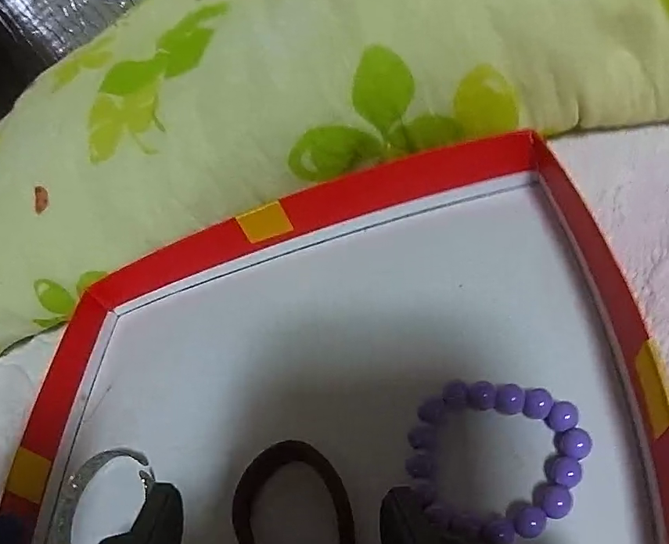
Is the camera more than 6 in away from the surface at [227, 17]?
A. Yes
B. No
A. Yes
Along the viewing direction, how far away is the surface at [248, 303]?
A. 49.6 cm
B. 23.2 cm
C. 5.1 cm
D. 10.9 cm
B. 23.2 cm
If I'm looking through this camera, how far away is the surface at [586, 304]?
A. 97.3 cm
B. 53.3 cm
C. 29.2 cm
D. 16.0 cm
D. 16.0 cm
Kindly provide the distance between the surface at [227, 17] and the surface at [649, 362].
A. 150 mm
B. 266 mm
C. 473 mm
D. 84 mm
B. 266 mm
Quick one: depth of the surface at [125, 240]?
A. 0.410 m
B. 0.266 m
B. 0.266 m
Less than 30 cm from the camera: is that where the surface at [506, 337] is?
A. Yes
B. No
A. Yes
